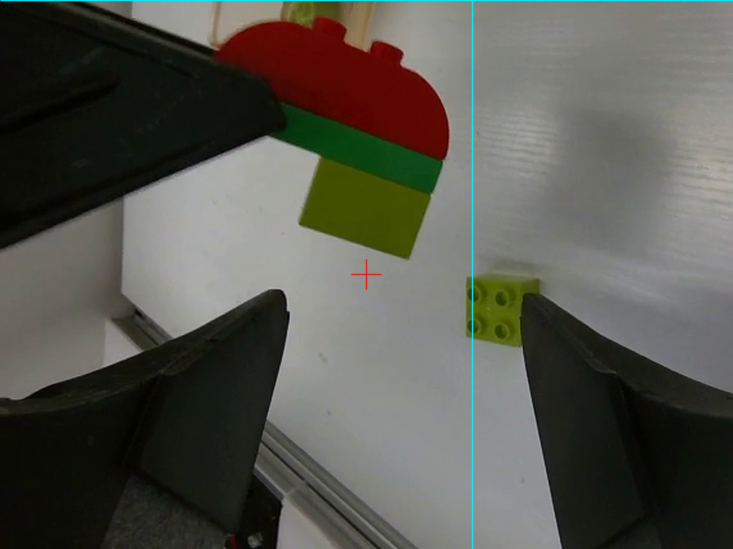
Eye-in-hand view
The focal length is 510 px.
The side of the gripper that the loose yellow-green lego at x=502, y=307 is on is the right.
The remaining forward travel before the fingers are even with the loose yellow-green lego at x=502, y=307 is 4.8 centimeters.
